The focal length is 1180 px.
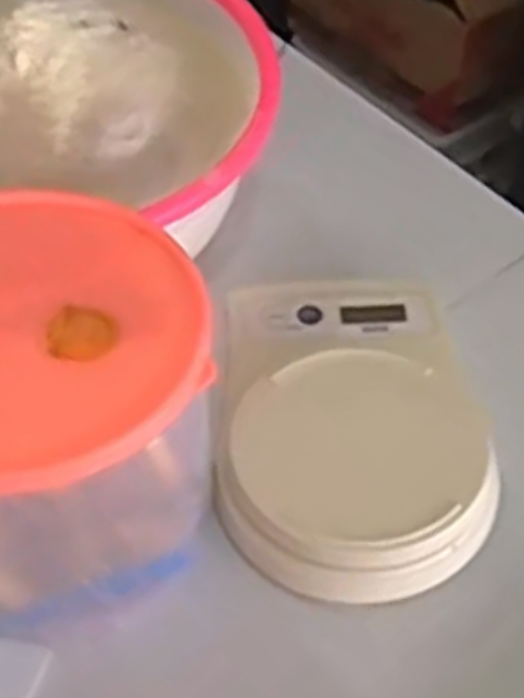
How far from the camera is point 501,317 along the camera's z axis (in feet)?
2.227

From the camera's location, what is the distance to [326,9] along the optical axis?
170.5cm

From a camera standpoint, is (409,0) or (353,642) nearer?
(353,642)

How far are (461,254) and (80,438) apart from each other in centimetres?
33.0

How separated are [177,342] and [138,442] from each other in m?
0.046

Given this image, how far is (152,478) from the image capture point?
51.9 centimetres

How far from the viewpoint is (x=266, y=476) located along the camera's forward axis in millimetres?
552

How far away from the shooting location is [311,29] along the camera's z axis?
1.742 m

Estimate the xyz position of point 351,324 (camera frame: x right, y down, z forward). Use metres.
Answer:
(0.049, -0.013, 0.645)

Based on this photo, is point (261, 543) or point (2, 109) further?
point (2, 109)

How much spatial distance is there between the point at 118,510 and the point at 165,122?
224 millimetres

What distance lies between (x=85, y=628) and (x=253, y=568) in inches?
3.19

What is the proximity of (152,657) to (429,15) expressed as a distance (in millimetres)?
1266

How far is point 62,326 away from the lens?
18.95 inches

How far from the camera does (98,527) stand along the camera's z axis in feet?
1.707

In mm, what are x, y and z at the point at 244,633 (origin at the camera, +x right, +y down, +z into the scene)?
(-8, 132, 543)

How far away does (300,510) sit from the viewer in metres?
0.543

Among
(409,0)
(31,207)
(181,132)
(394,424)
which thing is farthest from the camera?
(409,0)

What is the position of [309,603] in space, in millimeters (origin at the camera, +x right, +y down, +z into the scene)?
(23, 120, 549)

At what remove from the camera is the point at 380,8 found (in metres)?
1.639

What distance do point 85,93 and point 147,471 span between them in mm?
228

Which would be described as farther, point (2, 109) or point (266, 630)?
point (2, 109)

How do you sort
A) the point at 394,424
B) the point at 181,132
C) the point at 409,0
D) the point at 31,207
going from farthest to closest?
the point at 409,0 > the point at 181,132 > the point at 394,424 > the point at 31,207
